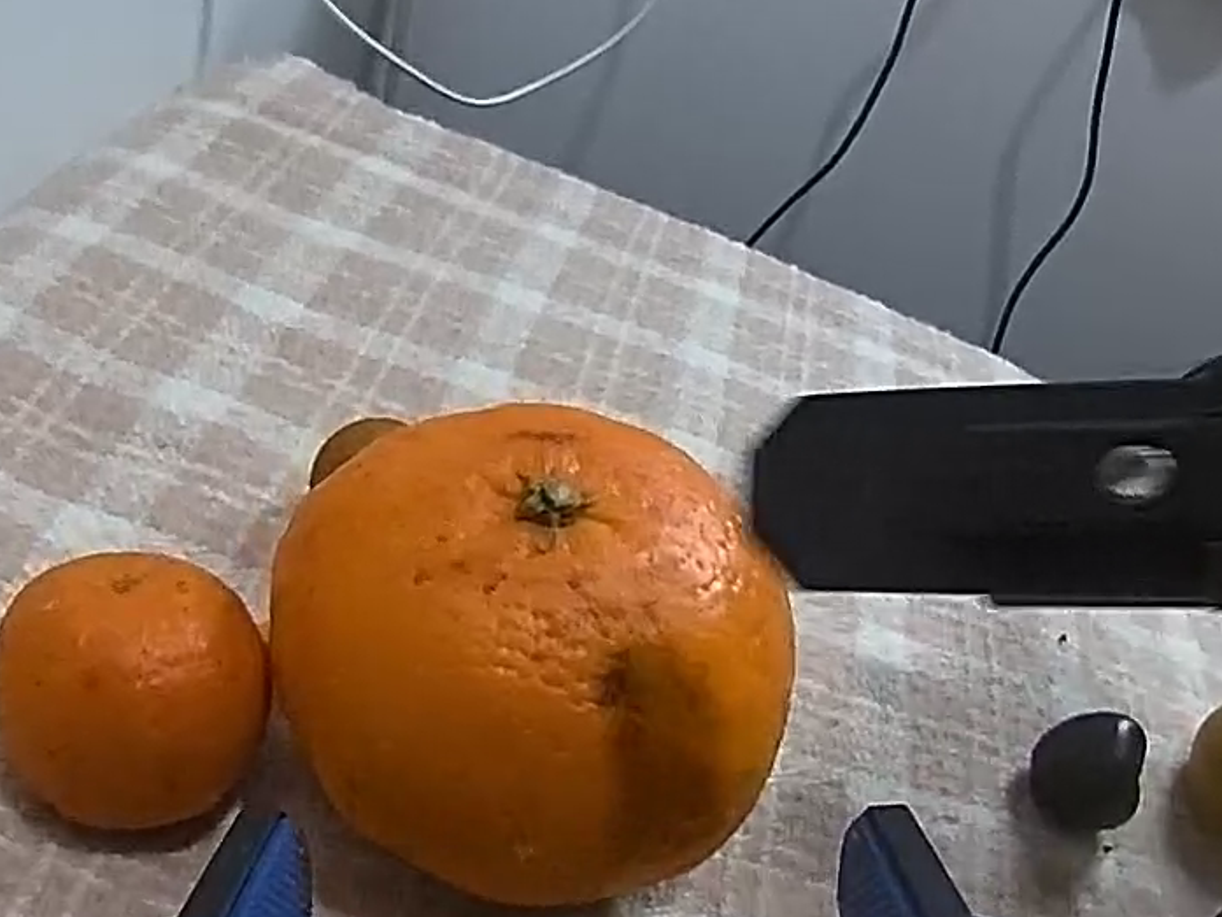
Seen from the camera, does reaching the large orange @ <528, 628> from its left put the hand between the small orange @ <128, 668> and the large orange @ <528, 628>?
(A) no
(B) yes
(B)
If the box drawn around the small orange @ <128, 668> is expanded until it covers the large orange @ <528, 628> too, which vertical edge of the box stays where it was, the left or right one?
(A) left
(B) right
(A)
